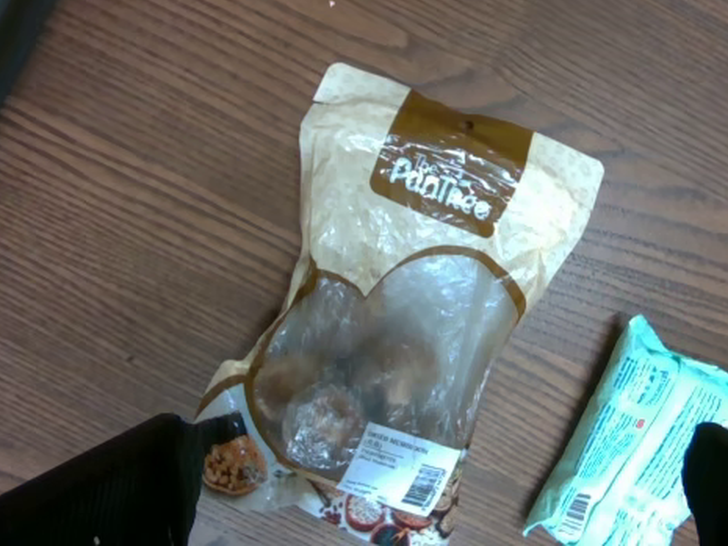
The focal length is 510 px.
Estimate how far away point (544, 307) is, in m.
0.278
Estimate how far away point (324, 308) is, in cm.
23.5
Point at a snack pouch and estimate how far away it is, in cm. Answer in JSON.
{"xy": [448, 196], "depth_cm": 25.2}
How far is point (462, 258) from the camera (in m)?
0.255
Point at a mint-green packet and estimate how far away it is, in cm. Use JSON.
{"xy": [612, 501], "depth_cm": 26.2}
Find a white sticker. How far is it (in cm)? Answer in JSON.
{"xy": [400, 468], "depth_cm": 23.6}
